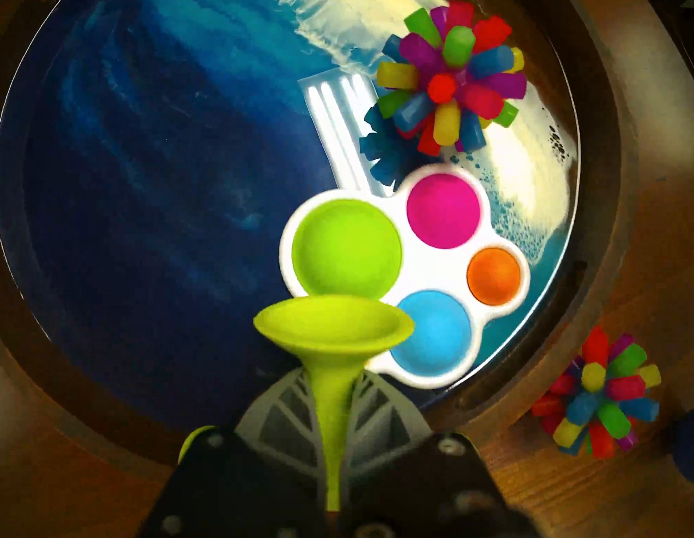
Where along the depth axis is the spot at (407, 432), counting from the camera?
[1] 1.5 in [2] 3.3 in
[2] 3.3 in
Which object, the spot at (115, 374) or the spot at (419, 449), has more distance to the camera?
[1] the spot at (115, 374) [2] the spot at (419, 449)
[1] the spot at (115, 374)
In this picture, how far from the camera is the spot at (204, 362)?
[1] 7.2 in [2] 13.1 in [3] 23.9 in [4] 3.9 in
[1] 7.2 in
